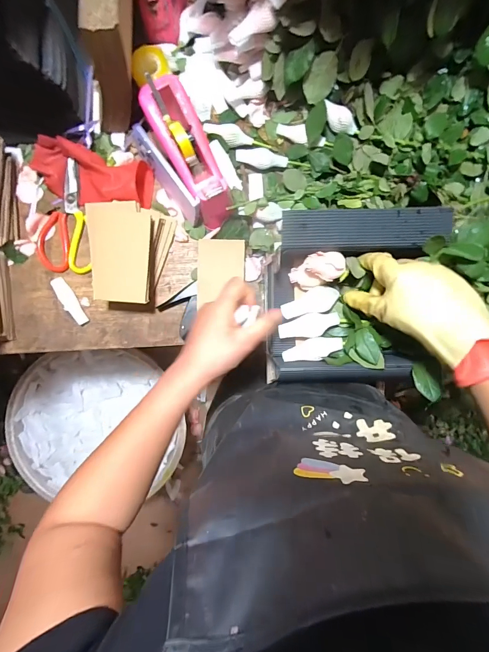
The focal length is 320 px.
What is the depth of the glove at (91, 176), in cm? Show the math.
Edge pixels: (30, 159), (153, 195)
Actual span ≈ 21.4 cm
Apparent span = √((153 − 30)² + (195 − 159)²) = 128 px
Depth = focal length × actual span ÷ apparent span = 320 × 21.4 ÷ 128 = 53.5 cm
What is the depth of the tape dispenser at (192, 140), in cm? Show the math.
Edge pixels: (149, 77), (222, 223)
Actual span ≈ 25.5 cm
Apparent span = √((222 − 149)² + (223 − 77)²) = 163 px
Depth = focal length × actual span ÷ apparent span = 320 × 25.5 ÷ 163 = 50.1 cm
